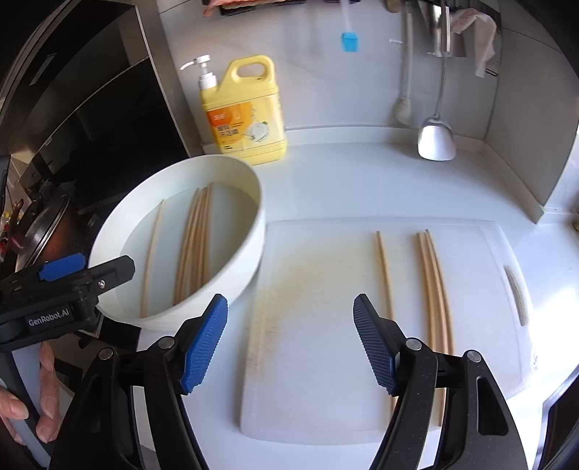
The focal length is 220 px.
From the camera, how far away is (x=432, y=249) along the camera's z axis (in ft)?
0.814

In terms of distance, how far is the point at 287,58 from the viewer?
0.335m

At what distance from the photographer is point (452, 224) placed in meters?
0.272

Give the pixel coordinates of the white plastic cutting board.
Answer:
(326, 362)

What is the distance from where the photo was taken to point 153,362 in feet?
0.186

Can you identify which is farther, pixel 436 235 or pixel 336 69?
pixel 336 69

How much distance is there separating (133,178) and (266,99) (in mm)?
378

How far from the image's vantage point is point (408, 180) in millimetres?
358

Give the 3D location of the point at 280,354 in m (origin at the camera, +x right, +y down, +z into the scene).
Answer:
(-0.009, 0.119, 0.201)

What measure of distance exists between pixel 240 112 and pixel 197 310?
0.326 metres

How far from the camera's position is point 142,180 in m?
0.455

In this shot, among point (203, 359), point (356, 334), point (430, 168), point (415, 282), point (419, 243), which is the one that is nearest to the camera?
point (203, 359)

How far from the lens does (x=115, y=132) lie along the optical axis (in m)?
0.345

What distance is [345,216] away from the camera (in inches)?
12.46

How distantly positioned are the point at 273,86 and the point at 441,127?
1.115 feet

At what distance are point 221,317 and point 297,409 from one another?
144mm

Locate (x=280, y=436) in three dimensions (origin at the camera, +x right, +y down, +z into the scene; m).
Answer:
(-0.009, 0.189, 0.146)

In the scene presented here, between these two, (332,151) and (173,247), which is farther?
(332,151)
